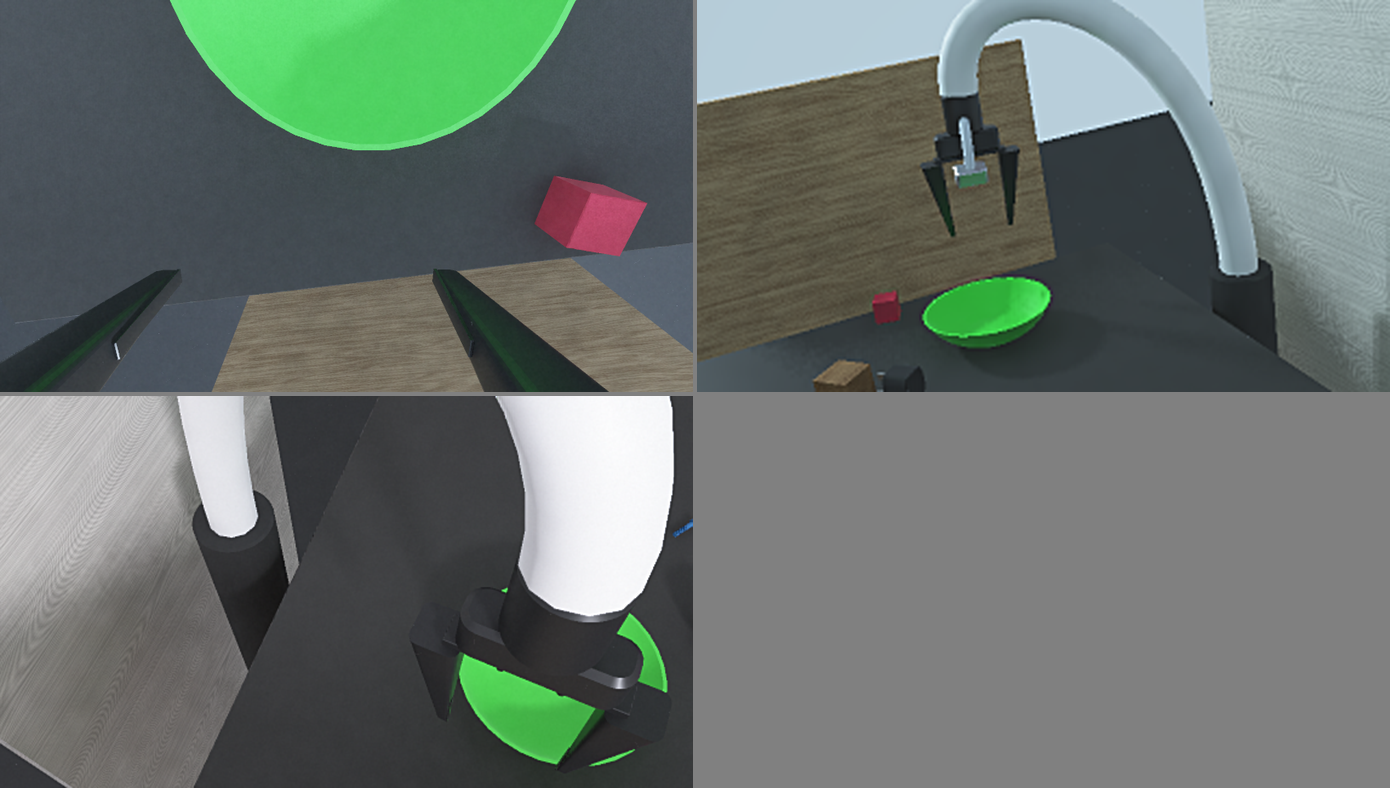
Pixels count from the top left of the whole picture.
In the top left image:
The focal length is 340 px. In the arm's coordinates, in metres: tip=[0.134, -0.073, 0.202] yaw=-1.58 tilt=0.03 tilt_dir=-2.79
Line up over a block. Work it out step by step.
Block: at (588, 215)
Where the gripper would land: (321, 177)
Offset right in the picture ≈ 0.150 m
Offset up in the picture ≈ -0.012 m
Picture right, in the arm's axes = (cos(yaw), sin(yaw)) = (cos(-1.58), sin(-1.58)) = (-0.009, -1.000)
Picture up, in the arm's axes = (-sin(yaw), cos(yaw)) = (1.000, -0.009)
Move = offset right × picture right + offset up × picture up = 0.150 × (-0.009, -1.000) + (-0.012) × (1.000, -0.009) = (-0.013, -0.150) m
Goal = tip + move = (0.134, -0.073) + (-0.013, -0.150) = (0.121, -0.223) m
Length of the move = √((-0.013)² + (-0.150)²) = 0.151 m
Lined up already (within 0.02 m)? 0.151 ≥ 0.02, so no
